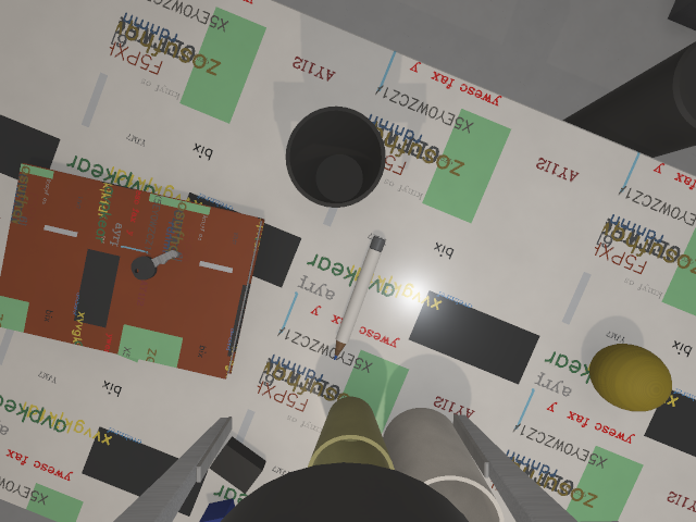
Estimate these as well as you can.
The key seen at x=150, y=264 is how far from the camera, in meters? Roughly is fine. 0.32 meters
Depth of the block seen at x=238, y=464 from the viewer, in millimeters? 330 millimeters
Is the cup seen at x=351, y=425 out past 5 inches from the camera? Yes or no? Yes
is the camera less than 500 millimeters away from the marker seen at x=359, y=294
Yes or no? Yes
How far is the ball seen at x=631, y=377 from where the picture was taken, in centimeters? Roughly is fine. 29 centimeters
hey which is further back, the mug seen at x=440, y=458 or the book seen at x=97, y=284 The book
